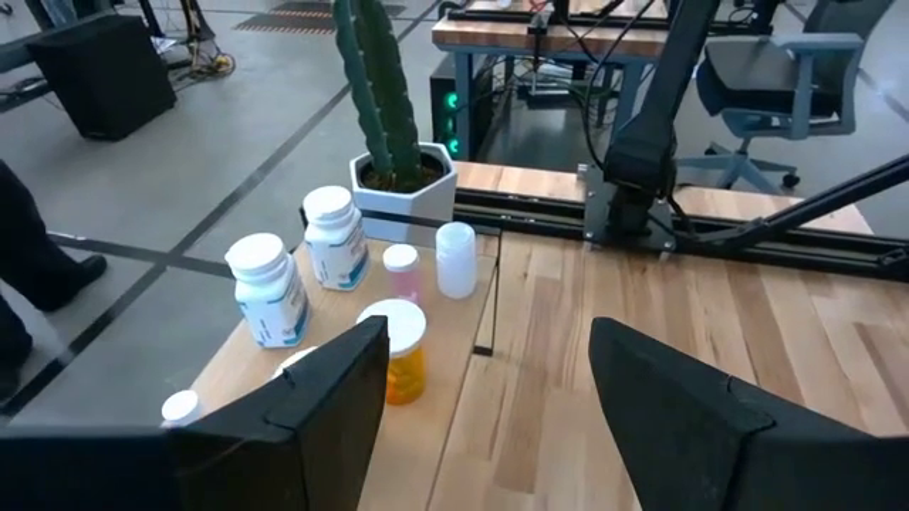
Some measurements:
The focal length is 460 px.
Forward distance along the gripper's pointing direction, fingertips to the orange medicine bottle, in inches? Roughly is fine.
7
In the gripper's own coordinates, how far up or down is the orange medicine bottle from its approach axis, in inches? Roughly is fine.
5 down
How deep is the white cap at 402,311 relative to the fingertips, in the gripper's pointing direction, in inches? Roughly is fine.
7
find the forward offset of the pink vial from the fingertips along the gripper's axis
In inches, please. Roughly is fine.
10
what's the side-to-side gap from the fingers to the orange medicine bottle
In inches, please. Roughly is fine.
2 left
Looking at the image, is the white cap at 402,311 situated on the gripper's left or right?
left
Estimate how far the pink vial sits to the left or right of the gripper tips. In inches, please. Roughly is fine.
2 left
